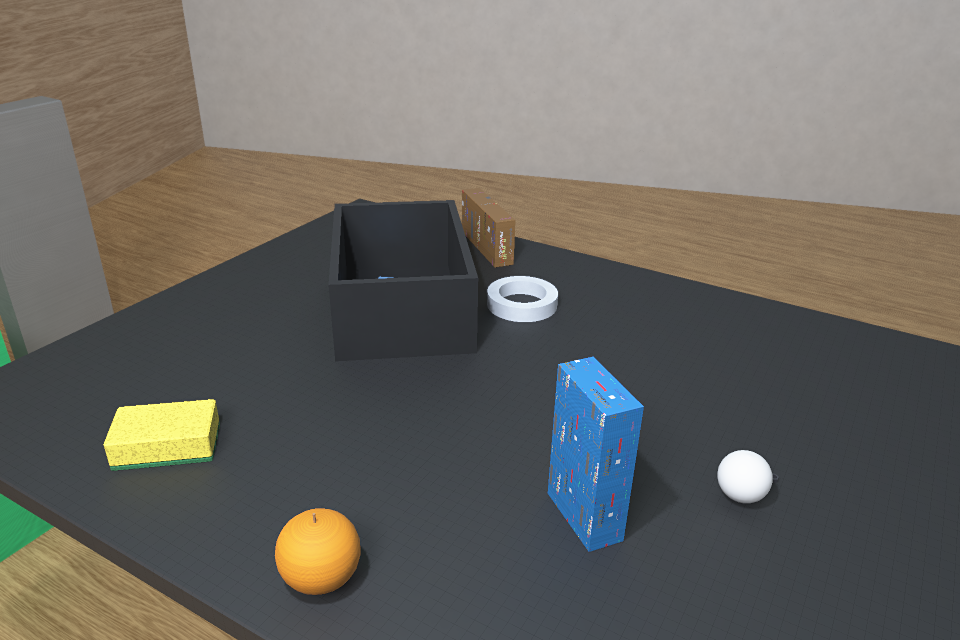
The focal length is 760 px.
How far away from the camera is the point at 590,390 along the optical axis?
0.719 m

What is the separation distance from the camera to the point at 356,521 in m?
0.801

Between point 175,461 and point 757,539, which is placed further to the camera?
point 175,461

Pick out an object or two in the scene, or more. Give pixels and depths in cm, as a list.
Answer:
- sponge (162, 435): 85.8 cm
- ball (745, 476): 80.4 cm

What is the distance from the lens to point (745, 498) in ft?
2.660

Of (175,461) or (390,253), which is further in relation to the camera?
(390,253)

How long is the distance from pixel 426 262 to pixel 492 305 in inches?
7.65

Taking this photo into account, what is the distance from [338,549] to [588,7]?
396.2cm

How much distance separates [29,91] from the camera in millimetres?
3556

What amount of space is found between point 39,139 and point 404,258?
137.5 centimetres

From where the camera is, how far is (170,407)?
0.904 meters

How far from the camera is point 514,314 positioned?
1.173m

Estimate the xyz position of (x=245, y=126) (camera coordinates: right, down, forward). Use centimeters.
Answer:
(-150.0, -123.8, 489.1)

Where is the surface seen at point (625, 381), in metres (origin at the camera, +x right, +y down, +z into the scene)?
(0.198, 0.084, 1.039)

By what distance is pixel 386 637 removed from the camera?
678 mm

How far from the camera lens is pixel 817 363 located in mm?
1088

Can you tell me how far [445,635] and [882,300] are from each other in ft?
10.355

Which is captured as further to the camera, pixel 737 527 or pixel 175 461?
pixel 175 461
